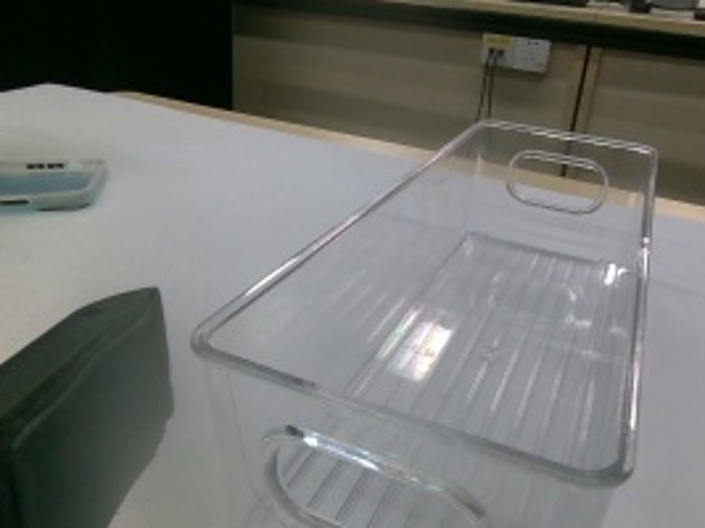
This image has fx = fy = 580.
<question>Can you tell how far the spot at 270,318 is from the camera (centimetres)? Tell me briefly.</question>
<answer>Around 16.3 centimetres.</answer>
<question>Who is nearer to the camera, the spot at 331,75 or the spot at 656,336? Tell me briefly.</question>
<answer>Pretty sure it's the spot at 656,336.</answer>
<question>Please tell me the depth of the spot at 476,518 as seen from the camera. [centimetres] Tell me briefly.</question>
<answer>11.4 centimetres or so.</answer>
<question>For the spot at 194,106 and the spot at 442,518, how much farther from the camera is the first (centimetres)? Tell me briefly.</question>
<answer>53.4 centimetres more distance.</answer>
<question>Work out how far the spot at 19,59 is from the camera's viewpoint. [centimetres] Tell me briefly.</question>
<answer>I'd say 117.8 centimetres.</answer>
